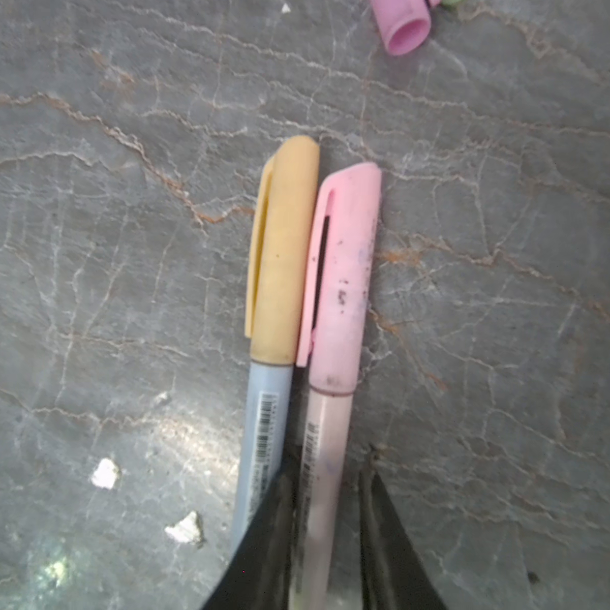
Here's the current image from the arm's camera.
Q: For the fingers to point straight at the pink pen located at column 349, row 195, how much horizontal and vertical travel is needed?
A: 0.007 m to the right / 0.069 m up
Q: The yellow pen cap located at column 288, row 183 sideways from the fingers: how far?
A: 0.009 m to the left
Q: 0.01 m forward along the gripper axis — would that still leave it short of the pink pen located at column 349, row 195? (yes/no)
A: Yes
Q: Determine if the end effector, advanced 0.018 m along its pointing direction, would still be short of the yellow pen cap. (yes/no)
A: Yes
